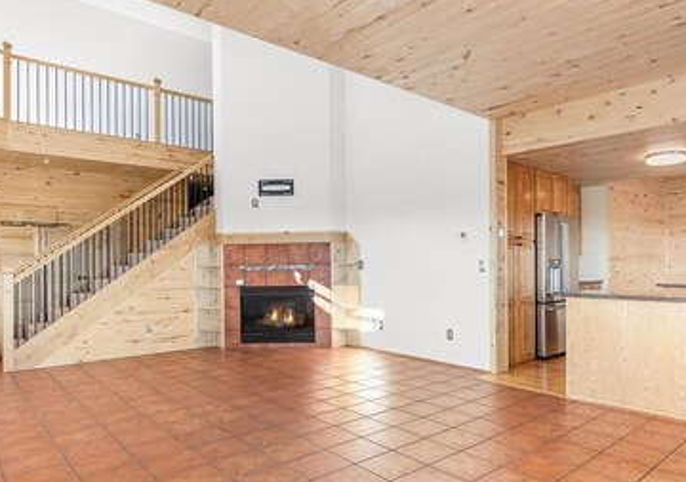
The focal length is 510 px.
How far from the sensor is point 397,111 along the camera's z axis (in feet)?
22.0

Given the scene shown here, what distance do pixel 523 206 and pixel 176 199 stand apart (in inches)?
208

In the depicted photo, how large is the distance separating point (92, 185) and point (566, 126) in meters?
7.10

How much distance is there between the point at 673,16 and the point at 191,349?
6.55m

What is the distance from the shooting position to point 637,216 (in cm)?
757

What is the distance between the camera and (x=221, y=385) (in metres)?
5.03

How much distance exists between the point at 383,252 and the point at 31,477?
4.73 metres

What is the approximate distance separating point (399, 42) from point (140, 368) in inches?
178

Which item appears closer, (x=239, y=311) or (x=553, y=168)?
(x=553, y=168)

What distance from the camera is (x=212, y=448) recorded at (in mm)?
3272

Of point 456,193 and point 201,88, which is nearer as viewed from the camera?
point 456,193

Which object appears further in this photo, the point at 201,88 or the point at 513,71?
the point at 201,88

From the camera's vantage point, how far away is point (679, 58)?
3606mm

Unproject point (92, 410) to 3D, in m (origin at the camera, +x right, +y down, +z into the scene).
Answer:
(-2.03, 1.41, 4.24)

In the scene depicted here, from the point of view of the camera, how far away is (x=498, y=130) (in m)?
5.33

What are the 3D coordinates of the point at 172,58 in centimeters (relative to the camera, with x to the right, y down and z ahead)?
(-315, -337, 1026)

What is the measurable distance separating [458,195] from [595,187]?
2.93 meters

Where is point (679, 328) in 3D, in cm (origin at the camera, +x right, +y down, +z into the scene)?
(255, 67, 360)

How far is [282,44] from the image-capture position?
12.1ft

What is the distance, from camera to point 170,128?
880cm

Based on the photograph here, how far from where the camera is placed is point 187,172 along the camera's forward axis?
7841 mm

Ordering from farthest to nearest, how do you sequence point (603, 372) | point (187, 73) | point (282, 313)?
point (187, 73)
point (282, 313)
point (603, 372)

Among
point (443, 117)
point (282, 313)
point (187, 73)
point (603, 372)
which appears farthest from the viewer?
point (187, 73)
